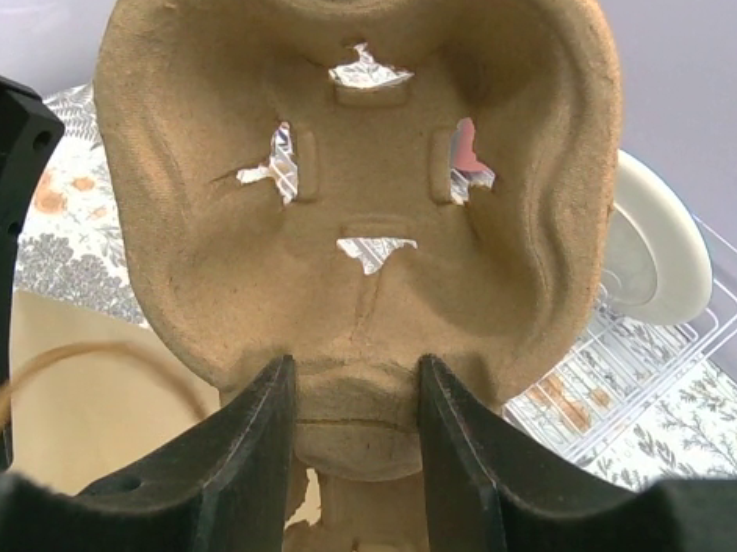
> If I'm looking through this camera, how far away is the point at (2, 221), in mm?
194
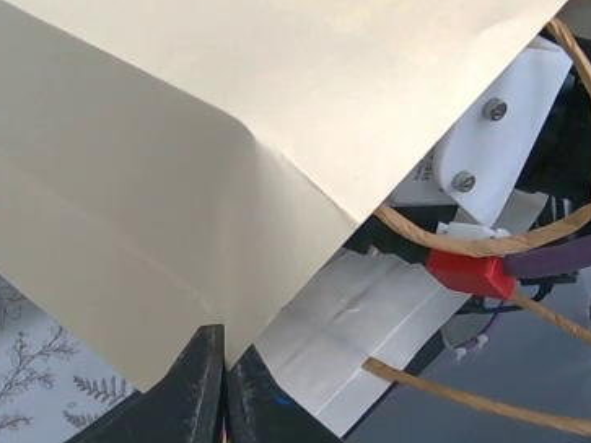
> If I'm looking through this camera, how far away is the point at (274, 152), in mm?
105
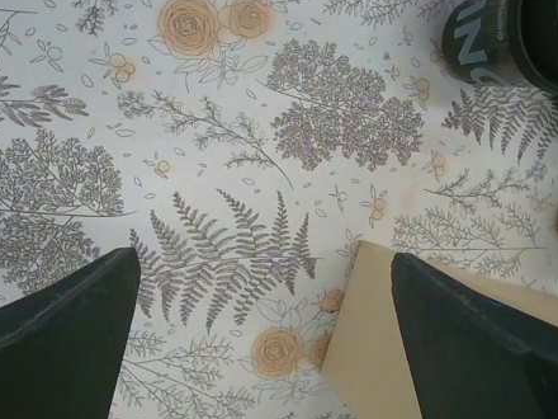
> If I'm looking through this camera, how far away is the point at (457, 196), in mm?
402
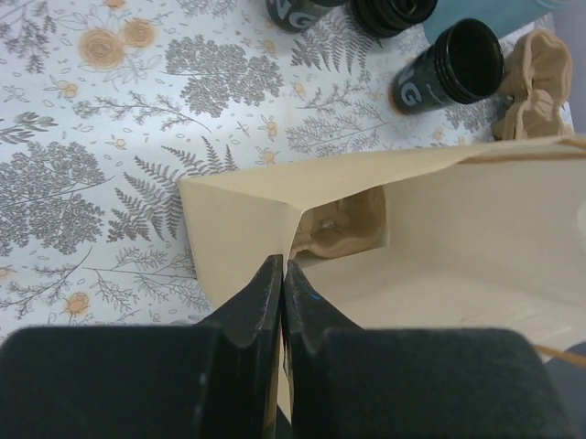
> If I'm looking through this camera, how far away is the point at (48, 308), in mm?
331
